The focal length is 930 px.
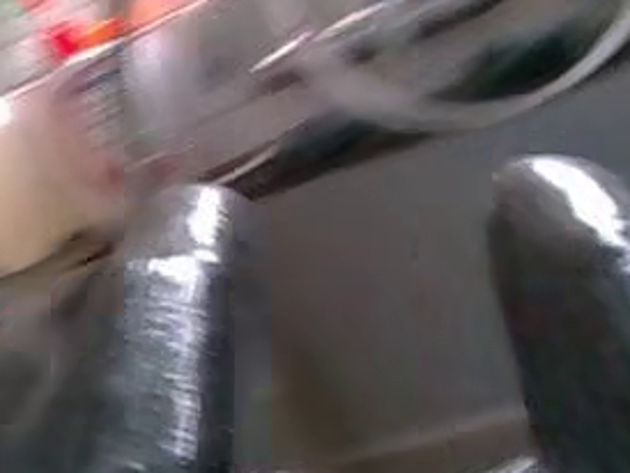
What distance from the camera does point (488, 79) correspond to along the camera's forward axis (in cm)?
57.6

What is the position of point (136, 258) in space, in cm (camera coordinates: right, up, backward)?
(-1.5, -0.2, -7.6)

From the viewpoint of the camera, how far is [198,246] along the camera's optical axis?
0.255 feet

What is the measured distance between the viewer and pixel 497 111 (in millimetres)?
559

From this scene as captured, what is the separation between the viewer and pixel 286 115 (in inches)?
25.88

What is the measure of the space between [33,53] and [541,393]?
80.0 centimetres

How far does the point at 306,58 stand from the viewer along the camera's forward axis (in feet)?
1.975

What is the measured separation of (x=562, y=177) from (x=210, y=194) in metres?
0.034

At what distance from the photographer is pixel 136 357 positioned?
64 millimetres

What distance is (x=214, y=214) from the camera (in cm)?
8.5

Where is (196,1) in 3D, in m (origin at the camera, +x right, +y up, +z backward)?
(-0.088, 0.174, -0.668)

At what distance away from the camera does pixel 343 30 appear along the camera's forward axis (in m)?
0.593

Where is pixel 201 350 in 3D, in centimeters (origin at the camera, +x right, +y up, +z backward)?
(-0.8, -0.8, -6.5)

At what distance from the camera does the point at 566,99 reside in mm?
558
